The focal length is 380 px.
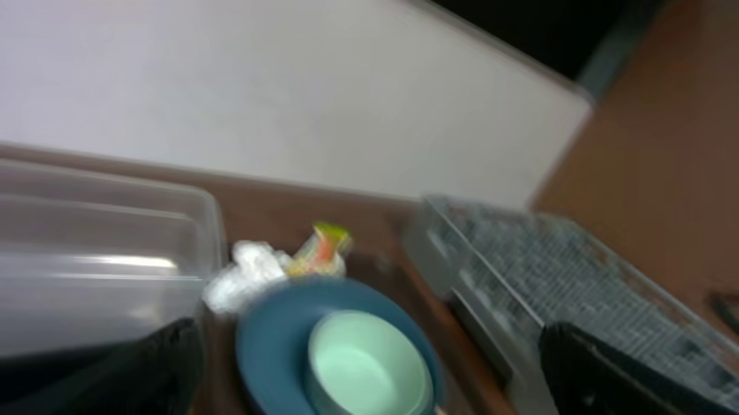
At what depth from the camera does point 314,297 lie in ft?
1.404

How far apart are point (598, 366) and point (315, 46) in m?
0.590

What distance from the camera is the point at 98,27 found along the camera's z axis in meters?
0.449

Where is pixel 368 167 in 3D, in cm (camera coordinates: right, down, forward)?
(-0.7, -8.1, 75.6)

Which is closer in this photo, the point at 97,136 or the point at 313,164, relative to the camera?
the point at 97,136

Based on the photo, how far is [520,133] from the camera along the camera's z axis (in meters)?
0.904

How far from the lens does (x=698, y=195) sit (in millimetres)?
778

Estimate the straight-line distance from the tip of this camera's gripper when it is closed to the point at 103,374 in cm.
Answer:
5.5

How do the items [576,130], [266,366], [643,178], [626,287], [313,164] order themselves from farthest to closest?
1. [576,130]
2. [643,178]
3. [626,287]
4. [313,164]
5. [266,366]

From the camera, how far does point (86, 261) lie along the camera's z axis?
1.211 ft

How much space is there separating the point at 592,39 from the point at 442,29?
440 millimetres

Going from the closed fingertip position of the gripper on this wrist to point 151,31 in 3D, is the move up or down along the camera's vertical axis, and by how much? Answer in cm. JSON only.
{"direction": "up", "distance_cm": 26.0}

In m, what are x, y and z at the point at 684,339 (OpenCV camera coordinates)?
(0.575, 0.243, 0.685)

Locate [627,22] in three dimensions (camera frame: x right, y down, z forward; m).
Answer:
(0.603, -0.440, 0.877)

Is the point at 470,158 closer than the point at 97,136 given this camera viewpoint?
No

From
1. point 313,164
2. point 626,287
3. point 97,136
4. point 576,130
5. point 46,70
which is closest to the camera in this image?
point 46,70

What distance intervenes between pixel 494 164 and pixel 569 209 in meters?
0.257

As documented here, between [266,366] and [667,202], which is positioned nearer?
[266,366]

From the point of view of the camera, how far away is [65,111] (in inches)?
18.91

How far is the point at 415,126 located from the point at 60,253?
0.585 m

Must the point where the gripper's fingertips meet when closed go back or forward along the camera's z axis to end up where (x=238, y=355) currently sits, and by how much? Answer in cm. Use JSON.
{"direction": "forward", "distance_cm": 20.8}

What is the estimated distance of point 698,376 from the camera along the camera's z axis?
629 millimetres

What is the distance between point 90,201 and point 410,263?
44.8 cm

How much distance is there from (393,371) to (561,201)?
82.0 centimetres

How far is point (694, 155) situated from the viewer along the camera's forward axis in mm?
786

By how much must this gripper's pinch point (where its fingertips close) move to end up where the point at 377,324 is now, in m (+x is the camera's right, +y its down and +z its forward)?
(0.006, 0.092, 0.309)

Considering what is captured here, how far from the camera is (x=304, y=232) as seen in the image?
1.925 ft
